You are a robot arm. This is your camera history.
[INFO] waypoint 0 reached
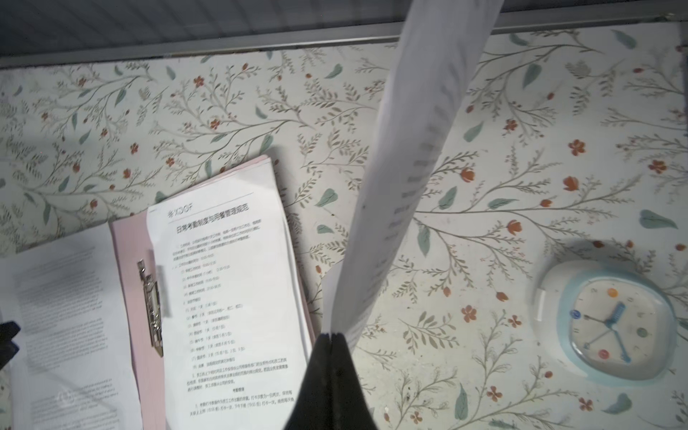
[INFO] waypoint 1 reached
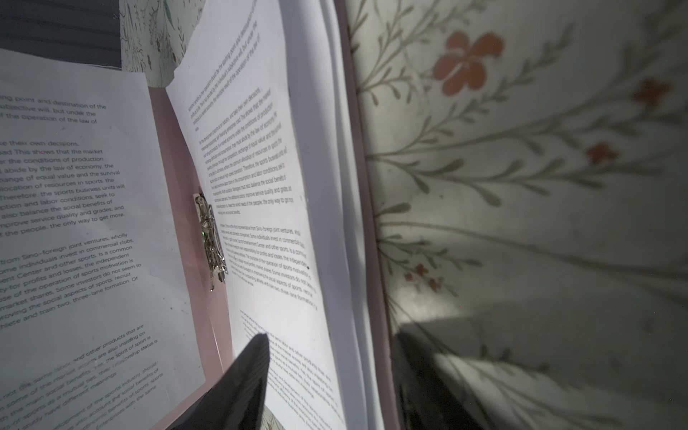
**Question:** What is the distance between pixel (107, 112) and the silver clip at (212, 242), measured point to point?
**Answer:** Just about 13 cm.

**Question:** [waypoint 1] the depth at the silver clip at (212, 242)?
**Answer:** Maybe 24 cm.

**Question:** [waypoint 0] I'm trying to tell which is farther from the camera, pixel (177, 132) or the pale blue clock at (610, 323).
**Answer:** Pixel (177, 132) lies farther out.

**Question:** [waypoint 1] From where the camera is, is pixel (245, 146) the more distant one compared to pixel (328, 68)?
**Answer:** yes

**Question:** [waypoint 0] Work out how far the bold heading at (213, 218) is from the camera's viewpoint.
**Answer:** The depth is 33 cm.

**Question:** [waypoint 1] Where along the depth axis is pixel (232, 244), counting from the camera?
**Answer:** The depth is 20 cm.

